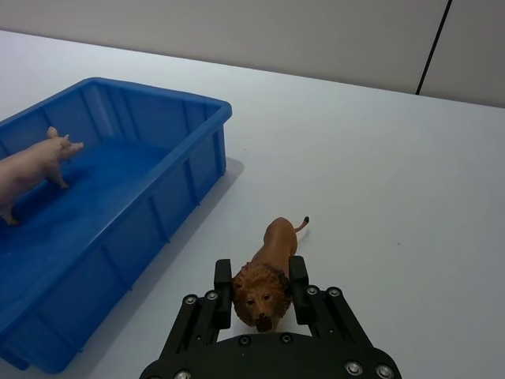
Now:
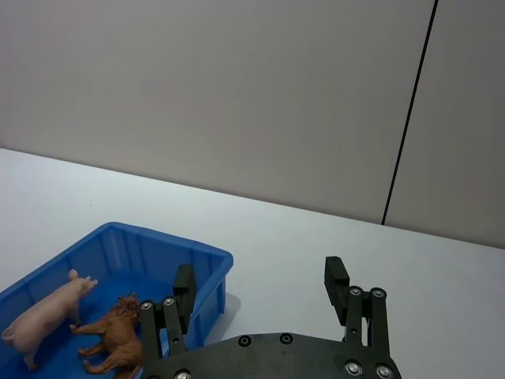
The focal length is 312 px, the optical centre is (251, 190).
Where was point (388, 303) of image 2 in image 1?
[416, 168]
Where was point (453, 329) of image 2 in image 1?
[491, 193]
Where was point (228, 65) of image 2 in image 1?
out of view
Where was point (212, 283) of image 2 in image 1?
[205, 130]
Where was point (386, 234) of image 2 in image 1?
[419, 102]
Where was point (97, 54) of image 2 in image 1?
out of view
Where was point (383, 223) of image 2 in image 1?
[417, 92]
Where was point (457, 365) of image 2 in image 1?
[492, 225]
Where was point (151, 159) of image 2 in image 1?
[146, 29]
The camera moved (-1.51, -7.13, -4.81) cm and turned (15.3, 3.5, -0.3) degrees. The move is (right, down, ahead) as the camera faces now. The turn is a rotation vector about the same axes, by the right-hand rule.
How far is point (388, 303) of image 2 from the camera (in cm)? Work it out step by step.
In image 1: (416, 168)
Lens distortion: small
Corrected for the turn = (416, 168) rotated by (-15.3, -3.5, 0.3) degrees = (395, 252)
Disparity in y = 252 - 303 = -51 px
Pixels from centre = 252 - 190 = 62 px
Depth = (focal length * move down - pixels from centre * move ahead) / disparity = (312 * (-7.13) - 62 * (-4.81)) / (-51) = (-2224.56 - (-298.22)) / (-51) = -1926.34 / (-51) = 37.8 cm
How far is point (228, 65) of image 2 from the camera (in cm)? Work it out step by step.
In image 1: out of view, so can't triangulate
Estimated depth ≈ 49.9 cm
